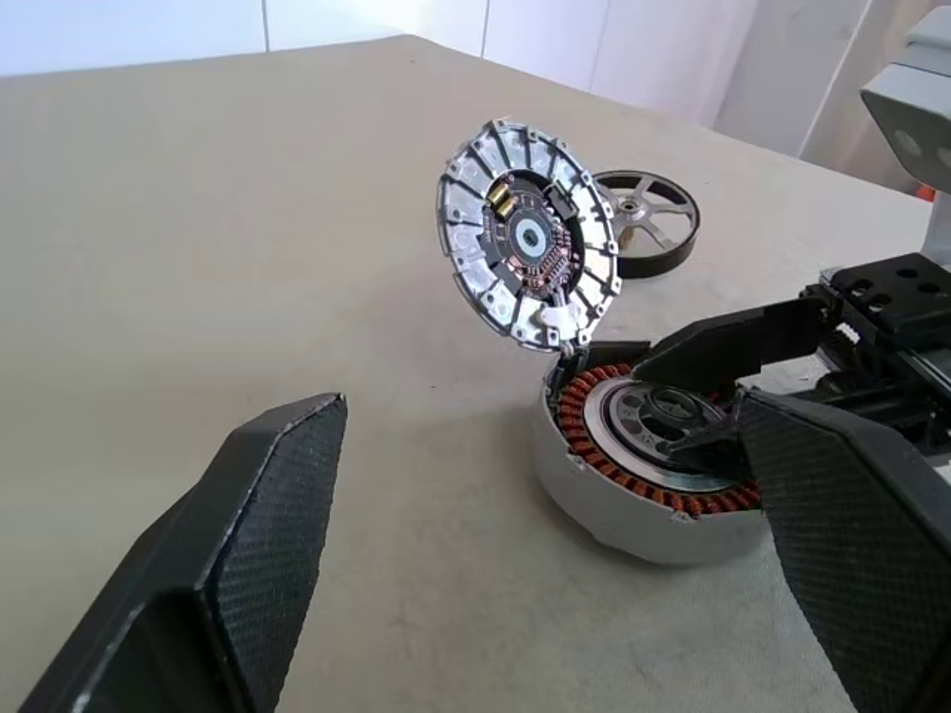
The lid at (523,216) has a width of 7.9 cm.
